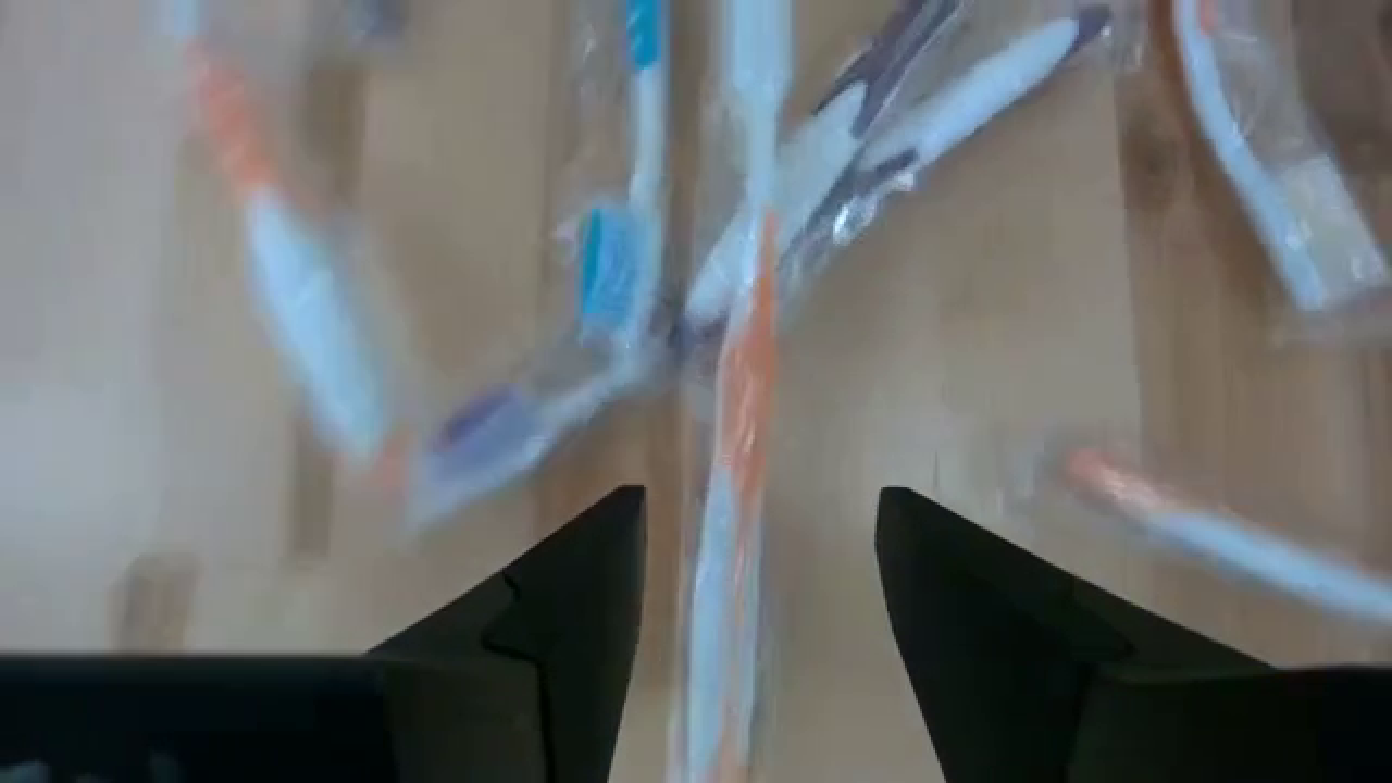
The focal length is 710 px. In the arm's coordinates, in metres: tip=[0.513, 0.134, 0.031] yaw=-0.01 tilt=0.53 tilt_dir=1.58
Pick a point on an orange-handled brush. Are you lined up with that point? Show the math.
Orange-handled brush: at (740, 414)
Spot straight below the gripper: (747, 514)
Offset right in the picture ≈ -0.002 m
Offset up in the picture ≈ 0.021 m
Picture right, in the arm's axes = (cos(yaw), sin(yaw)) = (cos(-0.01), sin(-0.01)) = (1.000, -0.010)
Picture up, in the arm's axes = (-sin(yaw), cos(yaw)) = (0.010, 1.000)
Move = offset right · picture right + offset up · picture up = -0.002 · (1.000, -0.010) + 0.021 · (0.010, 1.000) = (-0.002, 0.021) m
Goal = tip + move = (0.513, 0.134) + (-0.002, 0.021) = (0.511, 0.155) m
Distance to move = √((-0.002)² + 0.021²) = 0.021 m
Lined up (within 0.02 m)? 0.021 ≥ 0.02, so no
